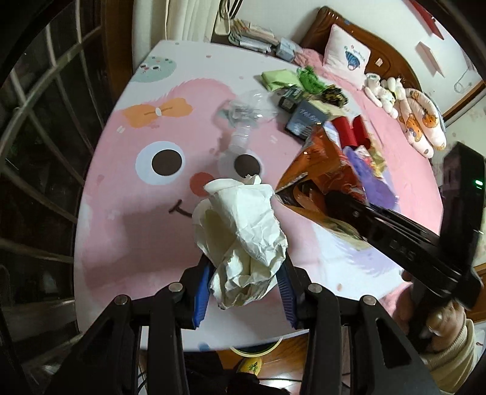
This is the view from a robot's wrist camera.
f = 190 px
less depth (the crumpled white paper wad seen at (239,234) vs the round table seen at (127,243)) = crumpled white paper wad
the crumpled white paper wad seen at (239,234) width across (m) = 0.045
